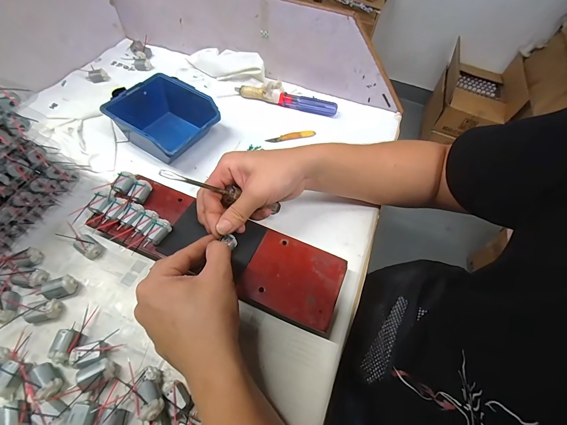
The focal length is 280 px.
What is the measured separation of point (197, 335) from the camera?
8.02 inches

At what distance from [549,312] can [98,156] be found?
609 millimetres

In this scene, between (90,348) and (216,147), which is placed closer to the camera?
(90,348)

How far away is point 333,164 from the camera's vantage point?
31.4 cm

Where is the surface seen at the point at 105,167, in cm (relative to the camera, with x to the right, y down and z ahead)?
(-25.2, -6.4, 39.7)

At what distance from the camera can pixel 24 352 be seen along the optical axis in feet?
0.866

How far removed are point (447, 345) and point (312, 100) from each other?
0.410 m

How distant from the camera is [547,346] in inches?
12.46

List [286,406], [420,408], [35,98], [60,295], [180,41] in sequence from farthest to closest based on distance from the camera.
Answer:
[180,41]
[35,98]
[420,408]
[60,295]
[286,406]

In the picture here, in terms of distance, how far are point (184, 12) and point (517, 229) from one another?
619 millimetres

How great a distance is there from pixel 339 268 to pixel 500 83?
1.728 meters

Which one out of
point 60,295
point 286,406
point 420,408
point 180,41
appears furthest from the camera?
point 180,41

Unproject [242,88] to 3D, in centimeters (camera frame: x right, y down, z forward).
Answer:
(-7.2, -21.8, 49.4)

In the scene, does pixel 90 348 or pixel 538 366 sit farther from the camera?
pixel 538 366

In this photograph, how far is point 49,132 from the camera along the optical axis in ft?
1.361

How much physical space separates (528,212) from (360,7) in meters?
1.224

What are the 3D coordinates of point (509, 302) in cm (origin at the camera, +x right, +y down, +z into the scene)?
(27.5, 11.0, 34.1)

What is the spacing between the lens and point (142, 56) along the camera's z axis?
54.2 cm

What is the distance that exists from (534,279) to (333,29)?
0.439 m

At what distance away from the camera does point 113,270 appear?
31.9 cm

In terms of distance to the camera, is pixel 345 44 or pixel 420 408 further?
pixel 345 44

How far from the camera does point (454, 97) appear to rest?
4.588 ft

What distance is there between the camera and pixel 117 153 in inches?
16.36
